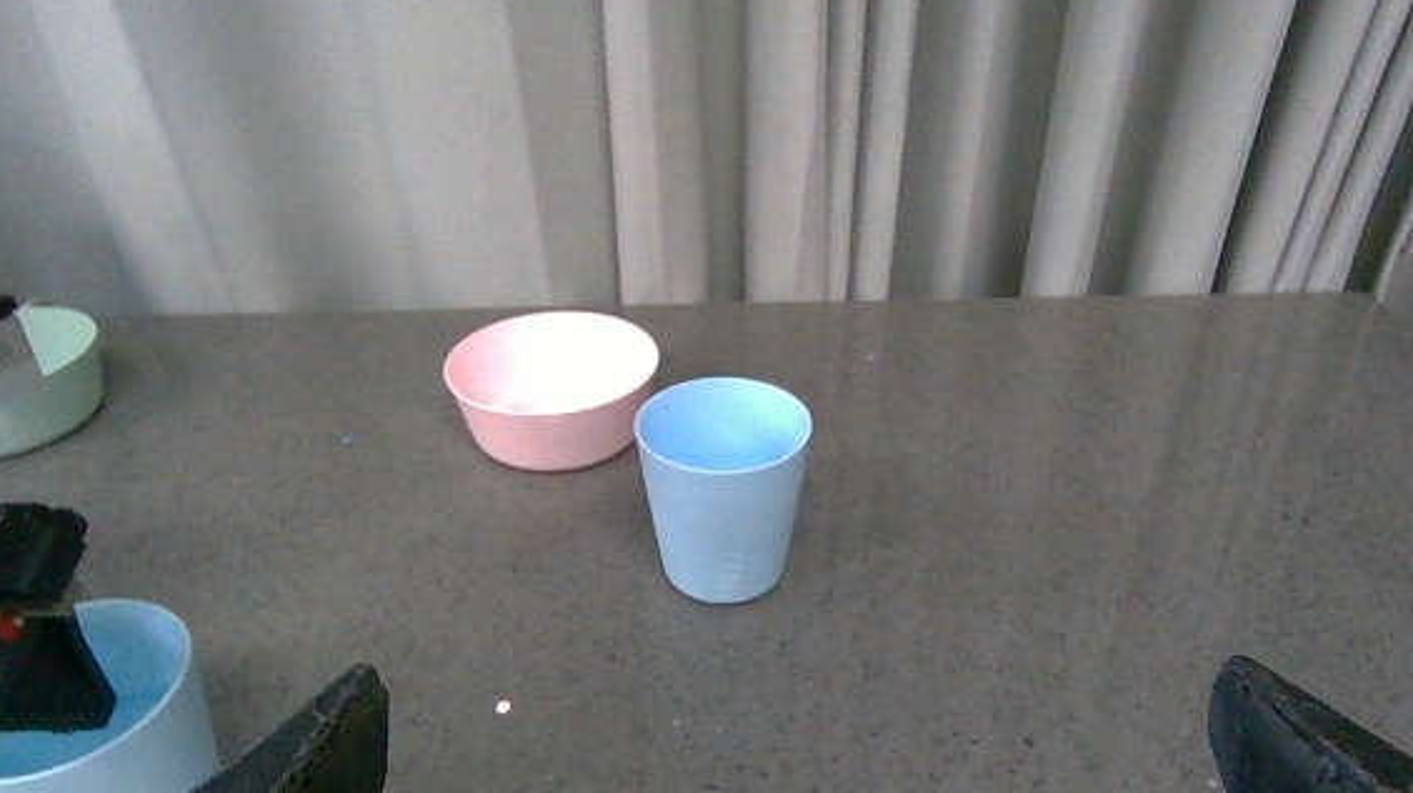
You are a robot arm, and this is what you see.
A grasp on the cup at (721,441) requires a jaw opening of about 65 millimetres.
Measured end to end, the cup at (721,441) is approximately 103 millimetres.
